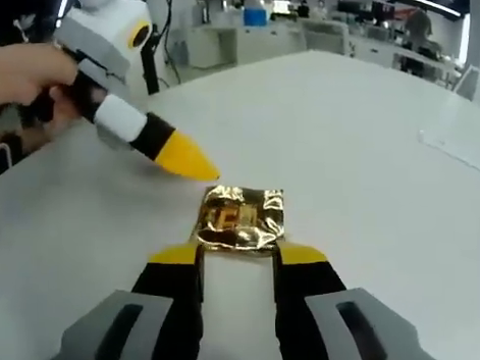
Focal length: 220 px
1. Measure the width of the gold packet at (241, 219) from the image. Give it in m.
0.057
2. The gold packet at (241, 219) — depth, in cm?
14.0
